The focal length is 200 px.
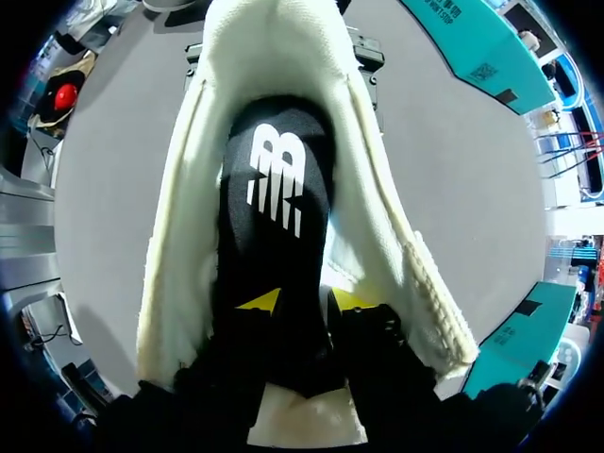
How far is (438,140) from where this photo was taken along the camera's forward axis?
0.162 metres

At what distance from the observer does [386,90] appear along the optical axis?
0.158 m

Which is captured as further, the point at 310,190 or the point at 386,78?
the point at 386,78

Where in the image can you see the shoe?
[179, 245]

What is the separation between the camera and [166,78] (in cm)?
13.5

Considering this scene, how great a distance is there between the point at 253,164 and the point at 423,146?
0.517 feet

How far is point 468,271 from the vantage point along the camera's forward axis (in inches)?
6.34

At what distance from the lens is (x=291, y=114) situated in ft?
0.331

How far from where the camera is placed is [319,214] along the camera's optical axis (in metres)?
0.107

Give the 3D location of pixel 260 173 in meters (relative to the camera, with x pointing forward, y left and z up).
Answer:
(0.101, 0.023, 0.023)

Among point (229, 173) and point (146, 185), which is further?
point (146, 185)

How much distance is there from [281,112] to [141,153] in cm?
14.1

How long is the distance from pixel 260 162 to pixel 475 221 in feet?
0.742

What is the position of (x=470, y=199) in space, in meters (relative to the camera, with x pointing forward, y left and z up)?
(0.164, -0.183, 0.020)

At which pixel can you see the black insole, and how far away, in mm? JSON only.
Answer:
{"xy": [278, 190], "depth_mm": 103}

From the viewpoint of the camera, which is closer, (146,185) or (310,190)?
(310,190)

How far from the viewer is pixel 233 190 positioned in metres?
0.100

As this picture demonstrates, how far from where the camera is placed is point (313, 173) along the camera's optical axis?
0.344 feet
